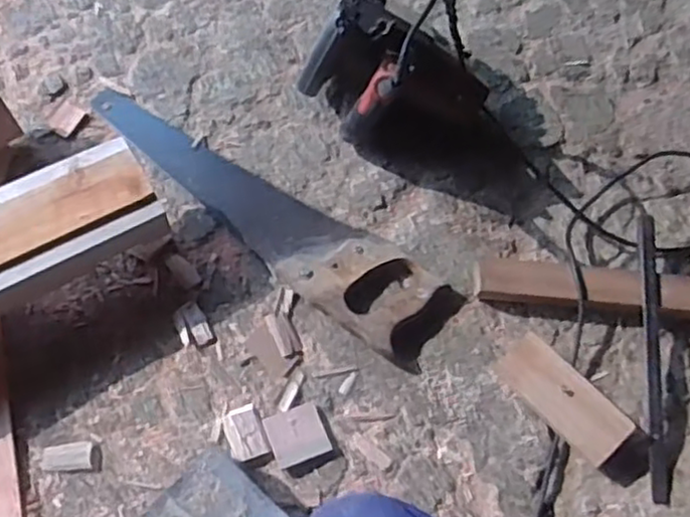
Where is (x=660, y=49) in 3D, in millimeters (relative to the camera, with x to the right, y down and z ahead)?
(447, -296, 1018)

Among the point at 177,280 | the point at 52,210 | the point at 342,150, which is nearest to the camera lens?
the point at 52,210

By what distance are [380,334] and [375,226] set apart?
150 mm

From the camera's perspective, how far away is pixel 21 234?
29.44 inches

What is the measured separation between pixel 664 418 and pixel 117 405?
592 mm

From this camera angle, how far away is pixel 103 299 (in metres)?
0.834

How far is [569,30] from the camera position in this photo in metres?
1.019

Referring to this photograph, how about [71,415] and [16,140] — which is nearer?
[71,415]

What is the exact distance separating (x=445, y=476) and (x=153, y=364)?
34.2 centimetres

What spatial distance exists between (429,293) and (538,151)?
0.259 m

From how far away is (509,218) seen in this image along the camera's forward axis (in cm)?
88.8

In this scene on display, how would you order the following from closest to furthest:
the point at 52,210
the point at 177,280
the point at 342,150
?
the point at 52,210, the point at 177,280, the point at 342,150

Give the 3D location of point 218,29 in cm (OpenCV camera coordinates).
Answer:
(-17.6, -31.9, 100.0)

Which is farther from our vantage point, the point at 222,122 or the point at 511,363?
the point at 222,122

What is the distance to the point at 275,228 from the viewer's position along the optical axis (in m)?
0.856

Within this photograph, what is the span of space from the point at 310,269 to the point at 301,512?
10.45 inches

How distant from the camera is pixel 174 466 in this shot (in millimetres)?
758

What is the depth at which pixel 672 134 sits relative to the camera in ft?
3.116

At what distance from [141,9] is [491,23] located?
495 mm

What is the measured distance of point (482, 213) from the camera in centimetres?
88.9

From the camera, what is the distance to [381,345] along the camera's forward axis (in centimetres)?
79.5

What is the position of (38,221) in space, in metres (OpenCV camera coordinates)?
(-0.322, -0.039, 0.756)
